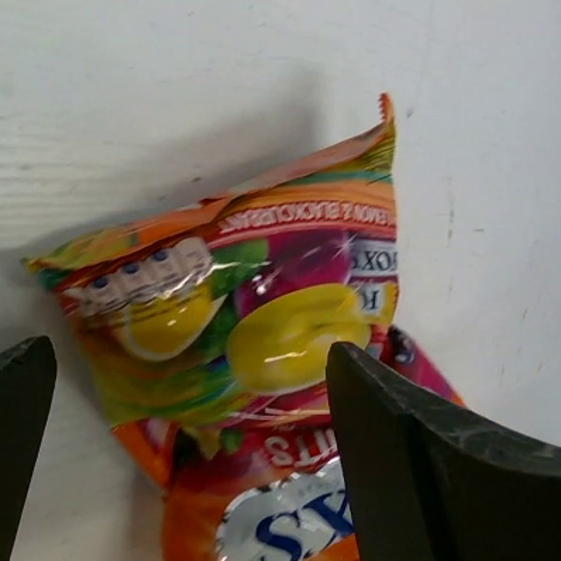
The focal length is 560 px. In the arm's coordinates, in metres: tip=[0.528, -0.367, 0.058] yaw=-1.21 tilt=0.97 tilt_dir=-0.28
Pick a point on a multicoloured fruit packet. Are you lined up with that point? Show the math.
Multicoloured fruit packet: pixel (233, 299)
Where the gripper would land if it went straight down: (188, 352)
Error right in the picture: about 0.013 m
Error up in the picture: about 0.013 m
Picture right, in the arm's axes = (cos(yaw), sin(yaw)) = (cos(-1.21), sin(-1.21)) = (0.353, -0.936)
Picture up, in the arm's axes = (-sin(yaw), cos(yaw)) = (0.936, 0.353)
Move = error right * picture right + error up * picture up = 0.013 * (0.353, -0.936) + 0.013 * (0.936, 0.353) = (0.017, -0.008) m
Target = tip + move = (0.528, -0.367) + (0.017, -0.008) = (0.545, -0.375) m
Length of the move = sqrt(0.017^2 + (-0.008)^2) = 0.019 m
Lined up (within 0.02 m)? 0.019 < 0.02, so yes
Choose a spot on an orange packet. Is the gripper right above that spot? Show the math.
Orange packet: pixel (289, 539)
Where the gripper would land if it went straight down: (188, 352)
Error right in the picture: about 0.027 m
Error up in the picture: about -0.061 m
Picture right, in the arm's axes = (cos(yaw), sin(yaw)) = (cos(-1.21), sin(-1.21)) = (0.353, -0.936)
Picture up, in the arm's axes = (-sin(yaw), cos(yaw)) = (0.936, 0.353)
Move = error right * picture right + error up * picture up = 0.027 * (0.353, -0.936) + (-0.061) * (0.936, 0.353) = (-0.048, -0.047) m
Target = tip + move = (0.528, -0.367) + (-0.048, -0.047) = (0.480, -0.414) m
Length of the move = sqrt((-0.048)^2 + (-0.047)^2) = 0.067 m
Lined up (within 0.02 m)? 0.067 >= 0.02, so no
